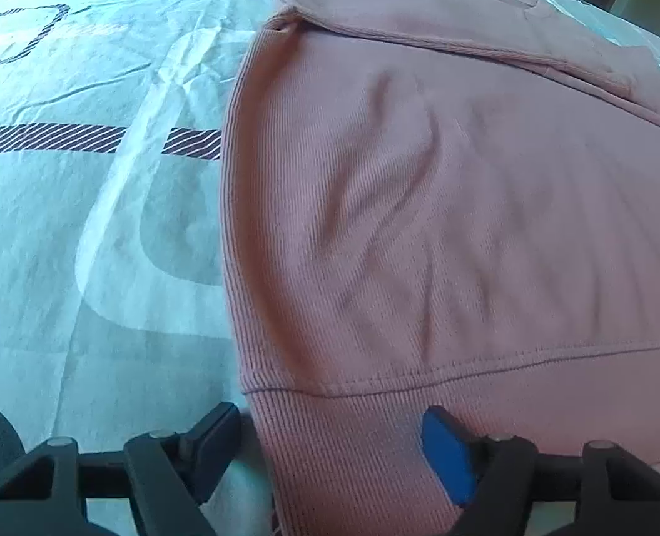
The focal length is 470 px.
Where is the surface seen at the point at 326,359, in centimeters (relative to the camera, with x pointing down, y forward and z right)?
(3.3, 16.5, -0.1)

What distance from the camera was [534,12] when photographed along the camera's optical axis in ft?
1.583

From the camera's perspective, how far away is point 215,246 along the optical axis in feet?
0.623

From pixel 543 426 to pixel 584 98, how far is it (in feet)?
1.072

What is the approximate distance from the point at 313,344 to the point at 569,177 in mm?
207

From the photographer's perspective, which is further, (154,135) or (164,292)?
(154,135)

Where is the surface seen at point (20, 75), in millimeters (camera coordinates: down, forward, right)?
(-134, 243, -206)

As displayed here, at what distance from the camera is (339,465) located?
0.466 feet

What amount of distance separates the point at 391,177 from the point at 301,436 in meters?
0.138

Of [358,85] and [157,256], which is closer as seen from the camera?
[157,256]

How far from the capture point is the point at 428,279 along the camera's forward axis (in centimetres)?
19.6

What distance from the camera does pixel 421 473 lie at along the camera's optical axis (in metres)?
0.145

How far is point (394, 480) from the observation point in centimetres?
14.3

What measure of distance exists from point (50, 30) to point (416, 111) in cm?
28.5

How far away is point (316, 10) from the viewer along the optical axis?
338mm

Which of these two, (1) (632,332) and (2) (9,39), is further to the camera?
(2) (9,39)

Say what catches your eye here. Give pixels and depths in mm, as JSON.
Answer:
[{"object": "patterned bed sheet", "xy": [31, 232], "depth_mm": 174}, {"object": "pink knit sweater", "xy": [470, 208], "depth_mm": 229}]

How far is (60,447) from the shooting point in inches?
3.30
